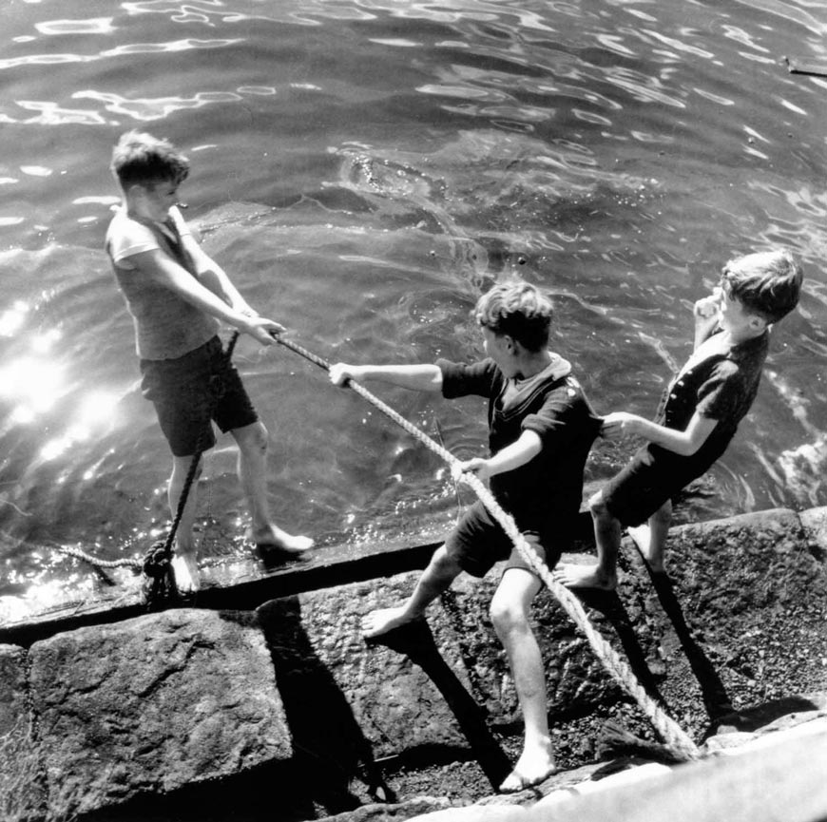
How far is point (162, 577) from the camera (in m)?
4.34
